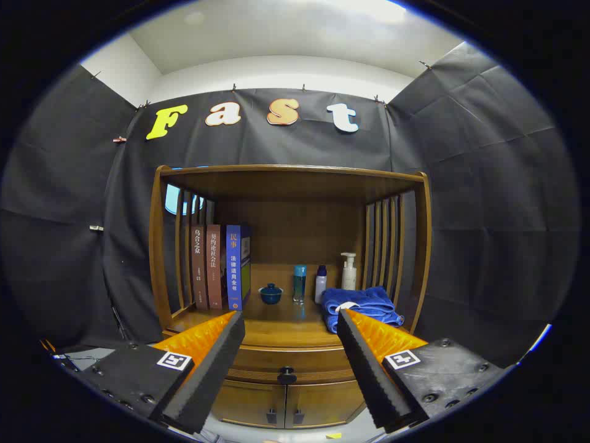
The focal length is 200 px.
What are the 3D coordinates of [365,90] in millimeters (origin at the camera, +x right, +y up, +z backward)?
(608, 1291, -1286)

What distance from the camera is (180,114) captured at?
1090 mm

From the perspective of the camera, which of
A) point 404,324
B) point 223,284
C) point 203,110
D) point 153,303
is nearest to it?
point 404,324

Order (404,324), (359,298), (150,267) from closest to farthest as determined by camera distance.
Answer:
(150,267)
(404,324)
(359,298)

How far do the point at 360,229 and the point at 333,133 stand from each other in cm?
84.7

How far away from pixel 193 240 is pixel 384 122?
58.09 inches

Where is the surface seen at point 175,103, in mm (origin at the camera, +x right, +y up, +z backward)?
(-924, 1076, -1094)

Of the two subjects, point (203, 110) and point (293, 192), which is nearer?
point (293, 192)

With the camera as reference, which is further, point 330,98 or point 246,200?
point 330,98

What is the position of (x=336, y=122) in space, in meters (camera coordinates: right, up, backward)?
(0.283, 0.777, -1.196)

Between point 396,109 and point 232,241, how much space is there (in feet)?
5.039

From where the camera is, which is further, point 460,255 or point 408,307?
point 460,255

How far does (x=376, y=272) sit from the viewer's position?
0.544 metres

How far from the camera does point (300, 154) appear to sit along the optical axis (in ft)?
3.744

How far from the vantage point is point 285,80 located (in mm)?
1275

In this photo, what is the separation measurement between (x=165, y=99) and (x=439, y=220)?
216.0cm

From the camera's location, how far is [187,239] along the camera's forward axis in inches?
18.19

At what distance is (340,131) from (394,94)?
0.816m

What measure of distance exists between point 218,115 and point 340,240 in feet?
4.043

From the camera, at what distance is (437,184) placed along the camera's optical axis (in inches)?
32.73

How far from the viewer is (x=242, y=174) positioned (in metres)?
0.366

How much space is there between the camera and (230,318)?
12.8cm

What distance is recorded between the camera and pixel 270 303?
541mm
